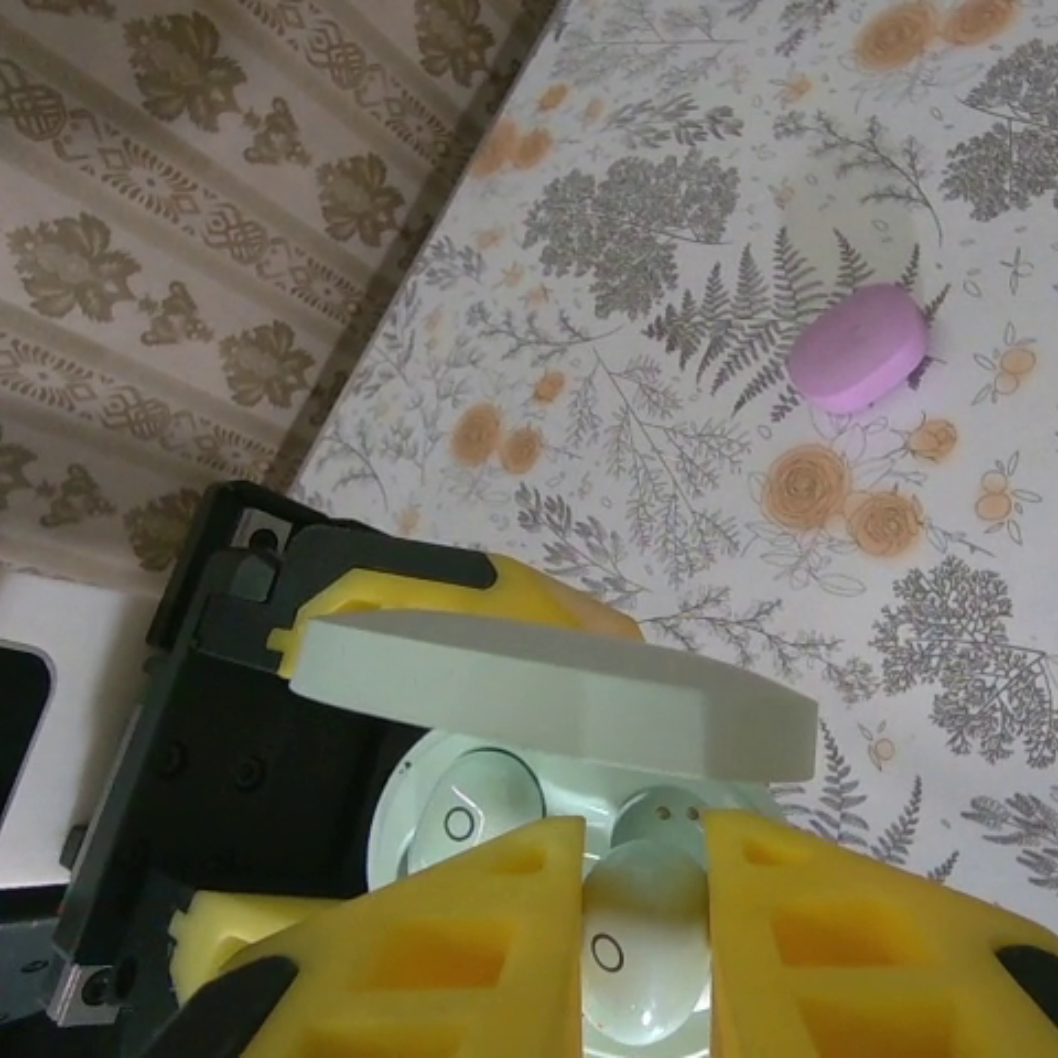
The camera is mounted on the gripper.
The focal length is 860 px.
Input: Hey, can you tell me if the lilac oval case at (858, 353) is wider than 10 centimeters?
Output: no
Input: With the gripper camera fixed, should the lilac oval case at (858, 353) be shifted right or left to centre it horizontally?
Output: left
